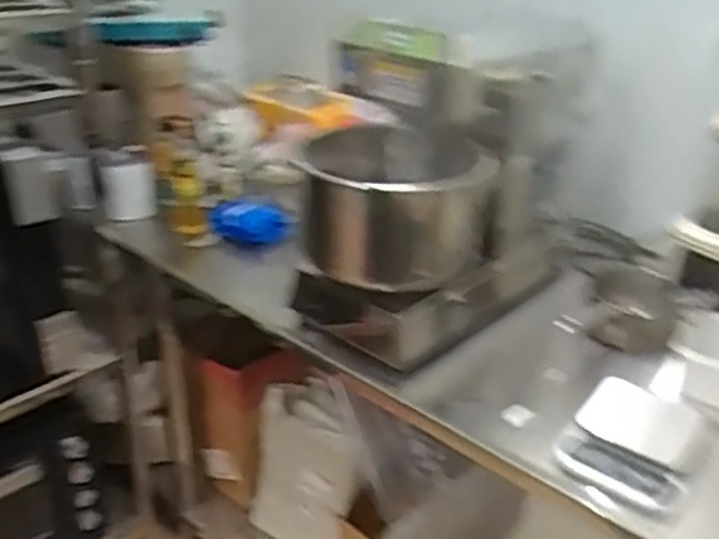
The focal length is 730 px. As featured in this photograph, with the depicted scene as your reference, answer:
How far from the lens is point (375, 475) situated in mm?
1545

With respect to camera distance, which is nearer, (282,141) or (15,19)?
(15,19)

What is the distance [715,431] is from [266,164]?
1115 mm

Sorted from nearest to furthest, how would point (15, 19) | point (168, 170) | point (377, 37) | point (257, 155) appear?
point (377, 37), point (15, 19), point (168, 170), point (257, 155)

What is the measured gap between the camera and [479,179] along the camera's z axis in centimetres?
104.3

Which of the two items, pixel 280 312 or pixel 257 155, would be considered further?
pixel 257 155

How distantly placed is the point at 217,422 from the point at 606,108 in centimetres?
115.8

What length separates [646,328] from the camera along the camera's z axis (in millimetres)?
1122

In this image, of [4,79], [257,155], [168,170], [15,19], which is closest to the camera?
[15,19]

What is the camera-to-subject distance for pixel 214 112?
6.408 feet

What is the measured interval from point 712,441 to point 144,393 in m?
1.327

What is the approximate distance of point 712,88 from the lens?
1.285 m

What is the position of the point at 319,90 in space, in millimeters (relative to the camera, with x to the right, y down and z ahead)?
(-104, -467, 1894)

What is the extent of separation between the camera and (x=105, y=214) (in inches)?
68.63

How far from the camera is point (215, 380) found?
68.74 inches

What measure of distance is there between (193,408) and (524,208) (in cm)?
104.5

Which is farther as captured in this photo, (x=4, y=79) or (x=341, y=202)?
(x=4, y=79)

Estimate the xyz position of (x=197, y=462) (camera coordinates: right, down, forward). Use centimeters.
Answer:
(-42.3, 50.4, 191.2)

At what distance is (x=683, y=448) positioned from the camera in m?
0.942

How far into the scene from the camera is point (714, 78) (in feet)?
4.184

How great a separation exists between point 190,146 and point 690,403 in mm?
1136

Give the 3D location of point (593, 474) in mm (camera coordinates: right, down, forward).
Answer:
(294, 257, 900)

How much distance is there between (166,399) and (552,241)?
1.055m
